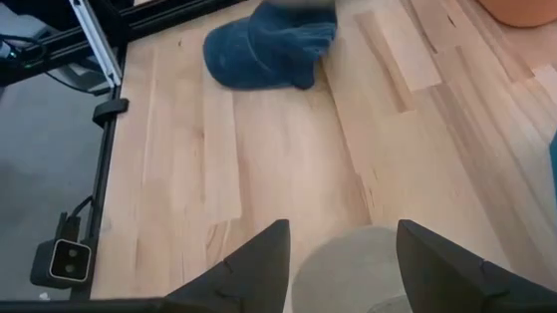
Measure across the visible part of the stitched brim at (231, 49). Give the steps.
Actual span ≈ 10.8 cm
Edges: (218, 28), (256, 88)
Apparent span = √((256 - 218)² + (88 - 28)²) = 71 px
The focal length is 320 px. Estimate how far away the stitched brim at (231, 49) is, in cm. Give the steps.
Distance from the camera = focal length · actual span / apparent span = 320 · 10.8 / 71 = 48.7 cm
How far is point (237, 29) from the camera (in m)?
0.448
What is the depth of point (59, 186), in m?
1.605
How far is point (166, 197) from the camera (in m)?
0.413
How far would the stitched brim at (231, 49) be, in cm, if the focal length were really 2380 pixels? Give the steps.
Distance from the camera = focal length · actual span / apparent span = 2380 · 10.8 / 71 = 362.0 cm
